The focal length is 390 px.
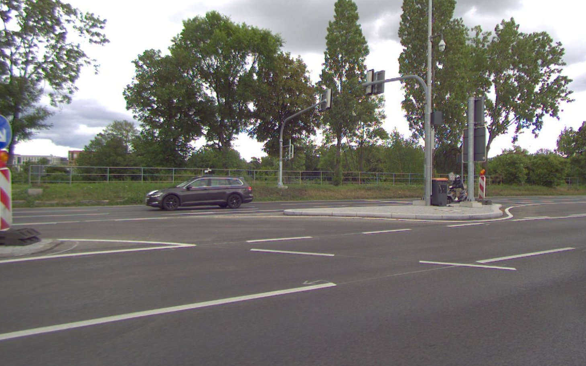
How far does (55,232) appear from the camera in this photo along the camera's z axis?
9.72m

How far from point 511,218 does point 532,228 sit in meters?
2.00

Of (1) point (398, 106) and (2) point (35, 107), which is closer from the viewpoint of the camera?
(2) point (35, 107)

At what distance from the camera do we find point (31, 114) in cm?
2734

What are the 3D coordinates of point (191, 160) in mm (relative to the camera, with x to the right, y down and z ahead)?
(-8514, -1834, 33718)

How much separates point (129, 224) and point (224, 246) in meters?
4.58

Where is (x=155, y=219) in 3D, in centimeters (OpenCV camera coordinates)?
(-410, 106, 1203)

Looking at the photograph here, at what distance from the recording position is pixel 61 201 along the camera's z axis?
21.2 meters

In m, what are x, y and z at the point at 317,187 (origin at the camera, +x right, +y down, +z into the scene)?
(1.90, 0.31, 30.21)

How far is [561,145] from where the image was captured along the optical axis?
68.2 m

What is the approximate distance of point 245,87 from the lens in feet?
101

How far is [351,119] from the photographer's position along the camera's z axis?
31.4m

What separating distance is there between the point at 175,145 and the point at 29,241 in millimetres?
25297

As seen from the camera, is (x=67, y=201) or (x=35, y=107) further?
(x=35, y=107)

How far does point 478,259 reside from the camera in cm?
681

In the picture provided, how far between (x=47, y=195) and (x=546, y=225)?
2290 centimetres

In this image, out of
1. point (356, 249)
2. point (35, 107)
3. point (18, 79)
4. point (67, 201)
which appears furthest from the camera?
point (18, 79)

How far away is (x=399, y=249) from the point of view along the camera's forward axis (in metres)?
7.61

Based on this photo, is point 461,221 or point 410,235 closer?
point 410,235

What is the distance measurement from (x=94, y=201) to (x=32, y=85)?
11409 mm

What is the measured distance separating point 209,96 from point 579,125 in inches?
2530

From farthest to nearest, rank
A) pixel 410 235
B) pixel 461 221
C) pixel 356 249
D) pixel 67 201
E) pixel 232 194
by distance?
1. pixel 67 201
2. pixel 232 194
3. pixel 461 221
4. pixel 410 235
5. pixel 356 249

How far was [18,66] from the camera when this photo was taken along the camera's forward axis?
30084mm
